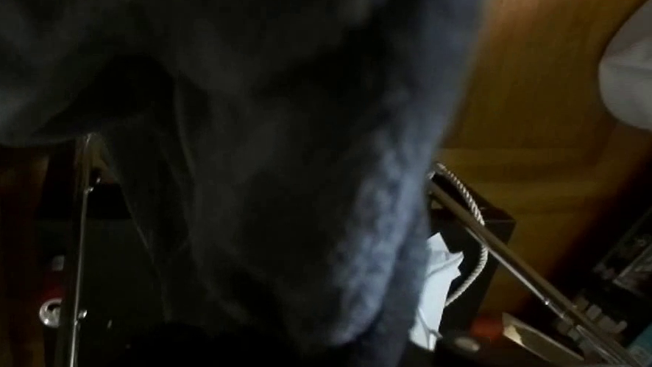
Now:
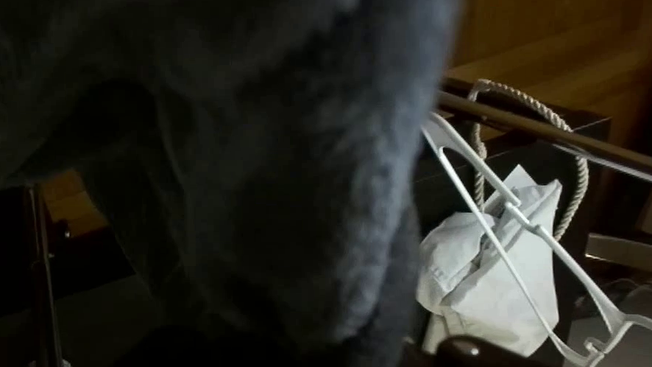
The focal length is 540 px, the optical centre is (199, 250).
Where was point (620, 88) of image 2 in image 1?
[570, 207]
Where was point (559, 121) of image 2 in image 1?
[476, 212]
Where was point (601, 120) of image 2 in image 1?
[506, 221]
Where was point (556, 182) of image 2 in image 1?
[460, 253]
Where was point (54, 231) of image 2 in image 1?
[92, 173]
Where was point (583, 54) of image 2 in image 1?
[546, 171]
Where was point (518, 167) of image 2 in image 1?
[438, 234]
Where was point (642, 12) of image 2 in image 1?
[602, 153]
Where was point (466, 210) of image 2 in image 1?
hidden
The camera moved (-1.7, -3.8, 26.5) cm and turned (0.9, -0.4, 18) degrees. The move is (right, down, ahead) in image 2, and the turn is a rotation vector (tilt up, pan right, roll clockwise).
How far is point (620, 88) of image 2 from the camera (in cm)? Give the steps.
Match in image 1: (570, 207)
Lens distortion: small
Corrected for the turn = (570, 207) rotated by (-0.9, 0.4, -18) degrees = (544, 102)
Disparity in x = 544 − 620 = -76 px
Pixels from centre = 544 − 199 = 345 px
Depth = (focal length × move right − pixels from centre × move ahead) / disparity = (540 × (-1.7) − 345 × 26.5) / (-76) = (-918 − 9142.5) / (-76) = -10060.5 / (-76) = 132.4 cm
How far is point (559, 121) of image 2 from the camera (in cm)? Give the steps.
Match in image 1: (476, 212)
Lens distortion: small
Corrected for the turn = (476, 212) rotated by (-0.9, 0.4, -18) degrees = (456, 136)
Disparity in x = 456 − 559 = -103 px
Pixels from centre = 456 − 199 = 257 px
Depth = (focal length × move right − pixels from centre × move ahead) / disparity = (540 × (-1.7) − 257 × 26.5) / (-103) = (-918 − 6810.5) / (-103) = -7728.5 / (-103) = 75.0 cm
